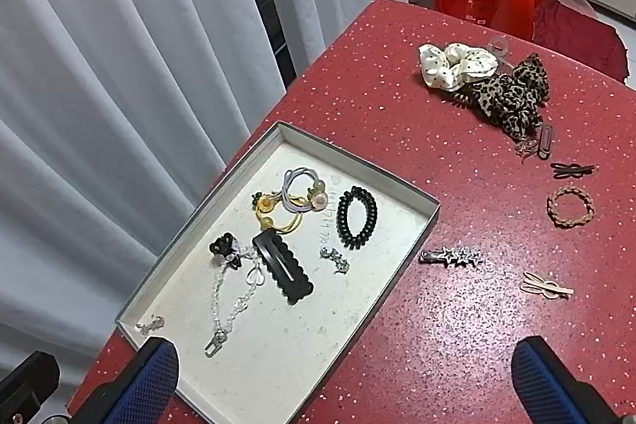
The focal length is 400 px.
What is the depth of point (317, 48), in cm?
81.2
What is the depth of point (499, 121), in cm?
44.0
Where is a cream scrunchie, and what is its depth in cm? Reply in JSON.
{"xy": [451, 64], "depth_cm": 47.4}
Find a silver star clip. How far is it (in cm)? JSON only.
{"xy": [451, 257], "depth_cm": 37.3}
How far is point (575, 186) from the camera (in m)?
0.392
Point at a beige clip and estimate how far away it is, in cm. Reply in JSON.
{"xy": [546, 286], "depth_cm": 35.1}
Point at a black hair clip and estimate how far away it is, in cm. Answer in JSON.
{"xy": [284, 267], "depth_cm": 38.7}
